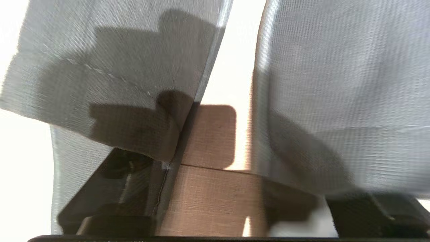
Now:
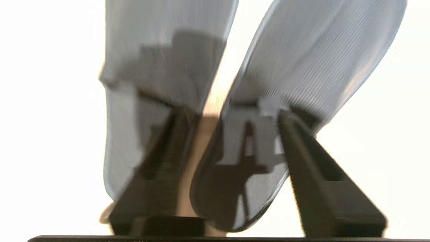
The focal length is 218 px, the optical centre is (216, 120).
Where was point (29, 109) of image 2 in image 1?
out of view
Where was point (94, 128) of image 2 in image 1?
[41, 166]
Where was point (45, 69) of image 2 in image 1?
out of view
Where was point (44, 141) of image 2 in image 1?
out of view
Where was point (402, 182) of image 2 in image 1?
out of view
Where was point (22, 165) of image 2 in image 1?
out of view
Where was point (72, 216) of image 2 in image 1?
out of view
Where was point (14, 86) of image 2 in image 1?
out of view
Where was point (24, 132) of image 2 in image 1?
out of view
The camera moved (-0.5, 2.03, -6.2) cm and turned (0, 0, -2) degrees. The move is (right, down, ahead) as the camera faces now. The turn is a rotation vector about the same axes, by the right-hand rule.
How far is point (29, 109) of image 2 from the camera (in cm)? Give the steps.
Same point in image 1: out of view, so can't triangulate
Depth by eye ≈ 20.8 cm
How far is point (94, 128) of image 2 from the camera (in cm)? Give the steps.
Same point in image 1: (41, 166)
Lens distortion: small
Corrected for the turn = (41, 166) rotated by (0, 0, 2) degrees = (40, 160)
Disparity in x = 40 - 94 = -54 px
Pixels from centre = 40 - 216 = -176 px
Depth = (focal length · move right - pixels from centre · move ahead) / disparity = (218 · (-0.5) - (-176) · (-6.2)) / (-54) = (-109 - 1091.2) / (-54) = -1200.2 / (-54) = 22.2 cm
